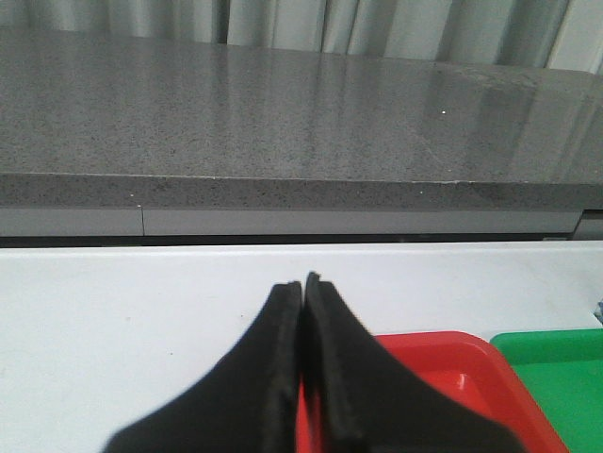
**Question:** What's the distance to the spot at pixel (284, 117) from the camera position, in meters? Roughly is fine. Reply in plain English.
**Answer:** Looking through the camera, the spot at pixel (284, 117) is about 0.72 m away.

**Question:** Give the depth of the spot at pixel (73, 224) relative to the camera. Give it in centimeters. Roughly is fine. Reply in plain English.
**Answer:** Looking through the camera, the spot at pixel (73, 224) is about 53 cm away.

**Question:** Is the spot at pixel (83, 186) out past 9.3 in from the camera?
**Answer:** Yes.

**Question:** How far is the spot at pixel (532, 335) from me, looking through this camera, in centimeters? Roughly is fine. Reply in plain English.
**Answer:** The distance from the camera to the spot at pixel (532, 335) is 46 cm.

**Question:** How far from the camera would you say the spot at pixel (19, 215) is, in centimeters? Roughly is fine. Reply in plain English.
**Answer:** From where the picture was taken, the spot at pixel (19, 215) is about 51 cm away.

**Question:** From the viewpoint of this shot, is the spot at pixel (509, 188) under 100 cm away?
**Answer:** Yes.

